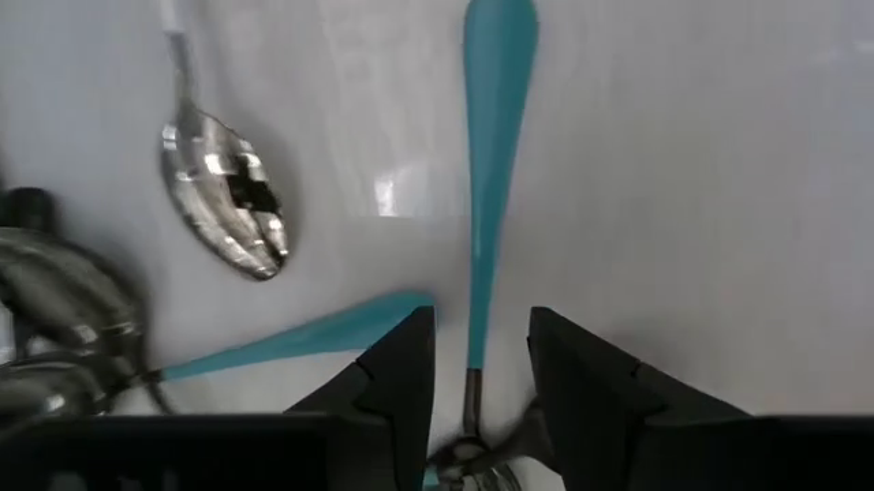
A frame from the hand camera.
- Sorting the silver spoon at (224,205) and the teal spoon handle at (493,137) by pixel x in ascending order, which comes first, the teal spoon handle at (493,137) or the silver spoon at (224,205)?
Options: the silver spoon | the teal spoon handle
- the silver spoon
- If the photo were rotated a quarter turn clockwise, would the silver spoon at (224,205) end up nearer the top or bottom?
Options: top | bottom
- top
